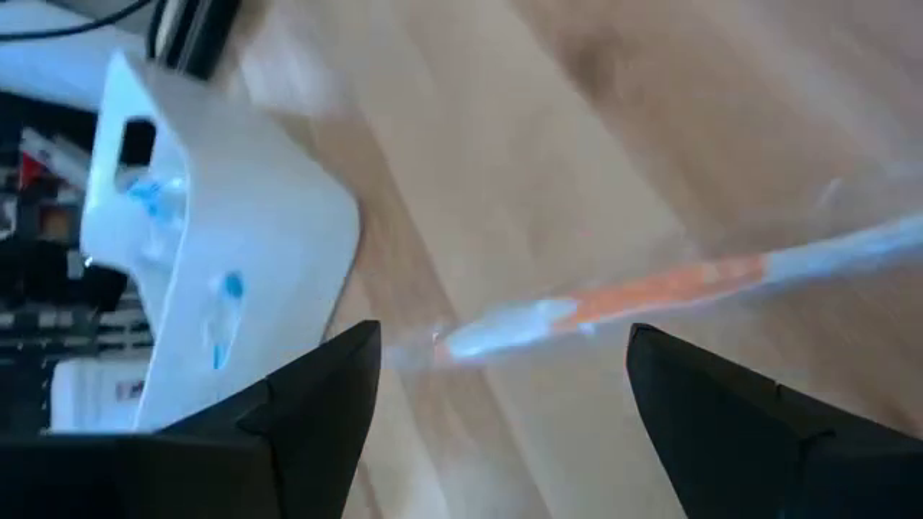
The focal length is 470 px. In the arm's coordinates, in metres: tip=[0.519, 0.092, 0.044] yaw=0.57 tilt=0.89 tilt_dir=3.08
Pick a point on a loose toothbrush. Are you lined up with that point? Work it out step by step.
Loose toothbrush: pixel (651, 294)
Going straight down, the gripper lands at: (609, 334)
Gap right in the image ≈ 0.013 m
Gap up in the image ≈ 0.012 m
Image right, in the arm's axes = (cos(yaw), sin(yaw)) = (cos(0.57), sin(0.57)) = (0.842, 0.540)
Image up, in the arm's axes = (-sin(yaw), cos(yaw)) = (-0.540, 0.842)
Move = gap right · image right + gap up · image up = 0.013 · (0.842, 0.540) + 0.012 · (-0.540, 0.842) = (0.004, 0.017) m
New position = tip + move = (0.519, 0.092) + (0.004, 0.017) = (0.523, 0.109) m
Length of the move = √(0.004² + 0.017²) = 0.017 m
Lined up (within 0.02 m)? 0.017 < 0.02, so yes
